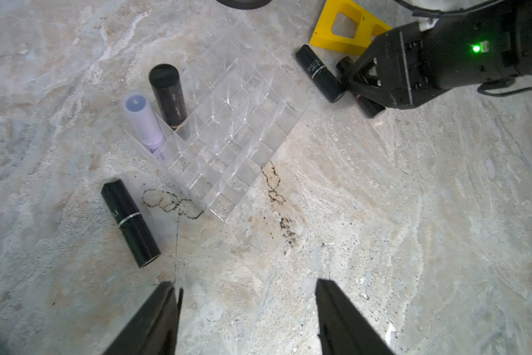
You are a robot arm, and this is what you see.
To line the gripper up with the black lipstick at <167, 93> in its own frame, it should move 2.2 inches left and 1.9 inches up.
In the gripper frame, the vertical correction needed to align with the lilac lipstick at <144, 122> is 1.3 inches up.
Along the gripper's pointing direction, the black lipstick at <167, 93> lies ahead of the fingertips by 4.3 inches.
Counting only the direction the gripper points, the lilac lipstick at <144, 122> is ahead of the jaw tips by 3.6 inches.
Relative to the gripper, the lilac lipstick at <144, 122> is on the left.
